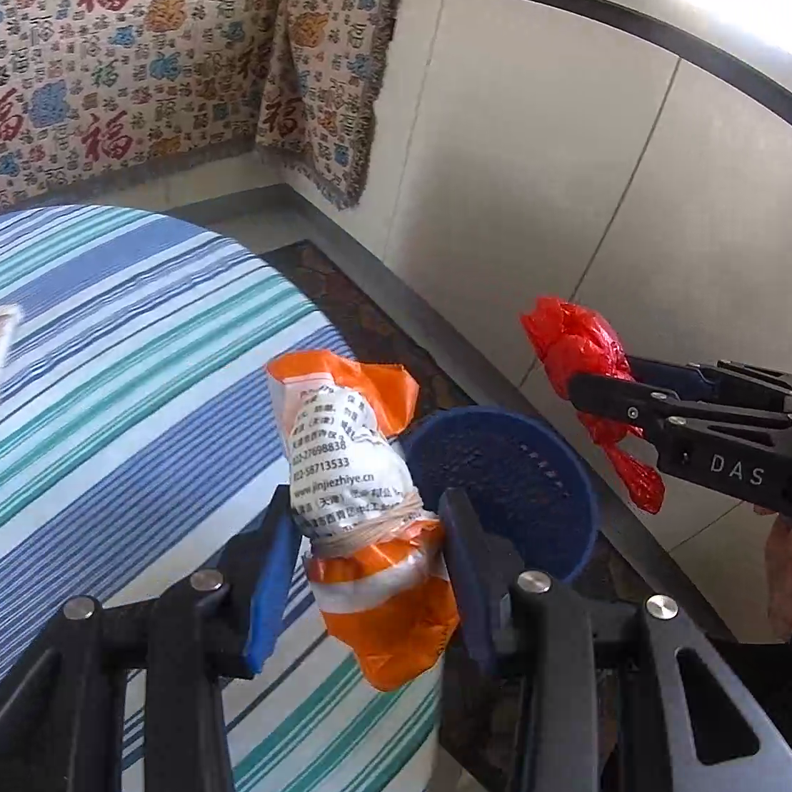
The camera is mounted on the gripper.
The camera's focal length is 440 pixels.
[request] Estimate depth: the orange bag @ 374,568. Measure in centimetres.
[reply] ~10.0cm
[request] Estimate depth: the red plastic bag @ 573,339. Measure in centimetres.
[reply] ~17.0cm
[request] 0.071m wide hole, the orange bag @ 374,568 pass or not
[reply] Yes
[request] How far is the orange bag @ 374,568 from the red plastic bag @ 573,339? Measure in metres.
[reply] ~0.126m
